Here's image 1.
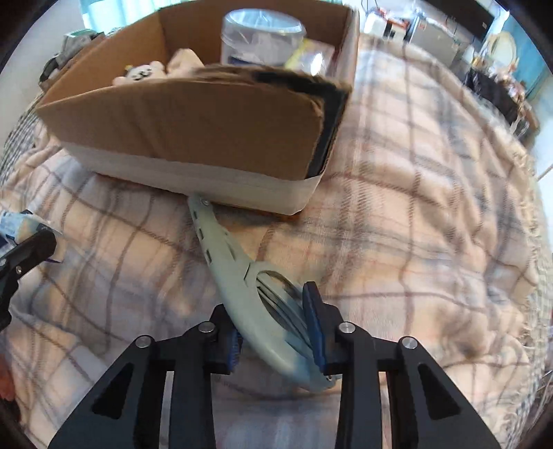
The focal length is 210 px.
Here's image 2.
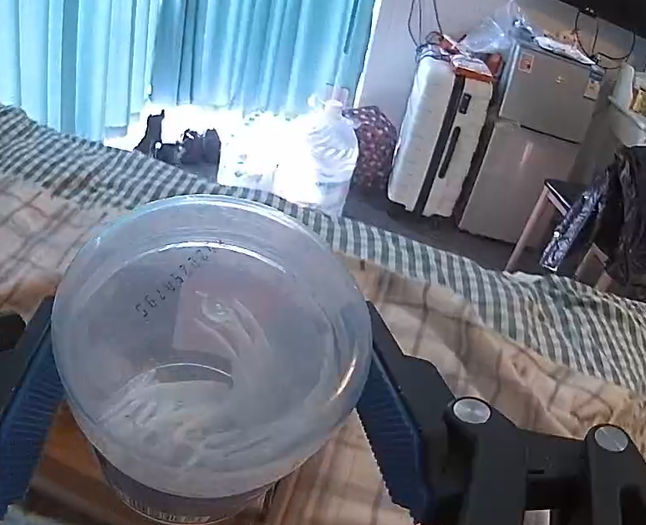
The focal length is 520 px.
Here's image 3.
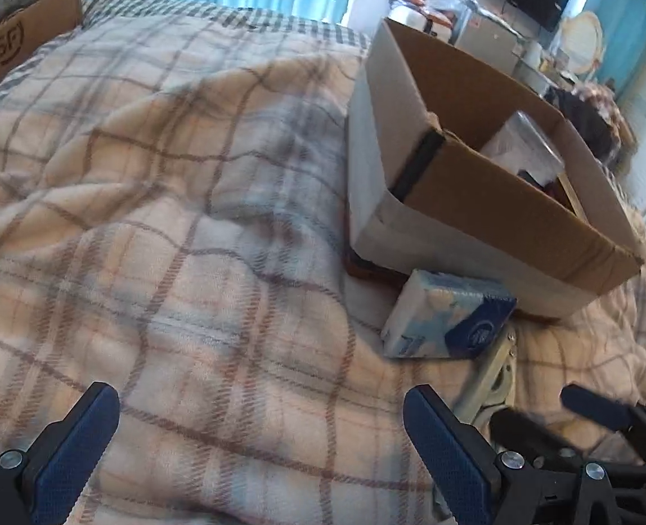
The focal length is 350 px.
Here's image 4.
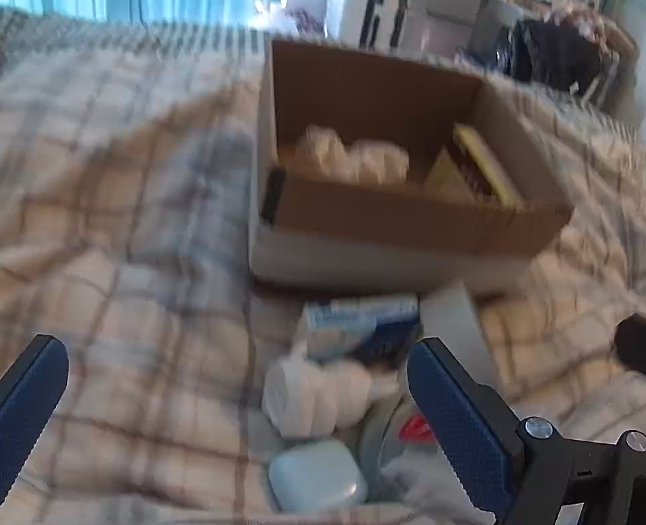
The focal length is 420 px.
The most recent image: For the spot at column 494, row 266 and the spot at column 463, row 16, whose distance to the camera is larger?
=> The spot at column 463, row 16.
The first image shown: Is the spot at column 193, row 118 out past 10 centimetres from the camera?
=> No.
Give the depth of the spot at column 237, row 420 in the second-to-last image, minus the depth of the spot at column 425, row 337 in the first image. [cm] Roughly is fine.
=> 3 centimetres.
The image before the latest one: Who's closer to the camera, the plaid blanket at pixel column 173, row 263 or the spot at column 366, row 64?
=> The plaid blanket at pixel column 173, row 263.
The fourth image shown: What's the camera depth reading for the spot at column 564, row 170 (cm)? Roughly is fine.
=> 44 centimetres.
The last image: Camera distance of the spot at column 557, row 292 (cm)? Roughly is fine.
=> 33 centimetres.
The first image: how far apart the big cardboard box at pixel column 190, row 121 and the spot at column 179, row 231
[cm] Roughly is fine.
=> 9 centimetres.
